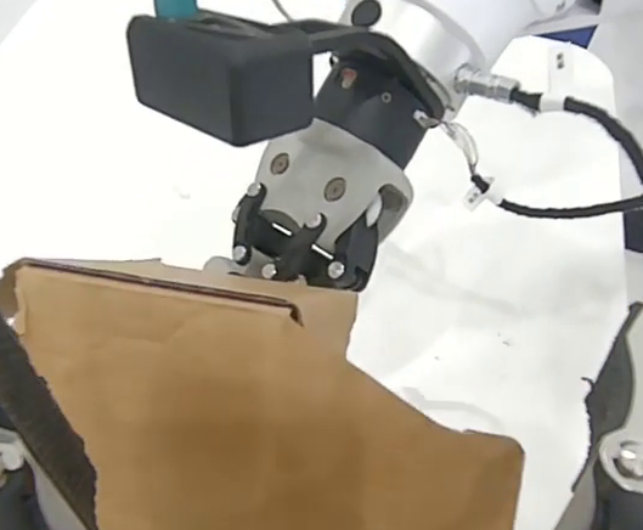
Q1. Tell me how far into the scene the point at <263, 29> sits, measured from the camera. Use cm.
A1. I'd estimate 19.9 cm.

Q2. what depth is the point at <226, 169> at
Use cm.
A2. That's 50.0 cm.

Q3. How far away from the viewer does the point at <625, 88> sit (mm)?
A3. I'd estimate 1605 mm.

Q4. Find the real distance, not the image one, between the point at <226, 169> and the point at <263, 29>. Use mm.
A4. I get 308 mm.

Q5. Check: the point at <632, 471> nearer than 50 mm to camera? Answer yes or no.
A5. no

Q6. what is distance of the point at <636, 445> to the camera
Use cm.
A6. About 8.8 cm from the camera.

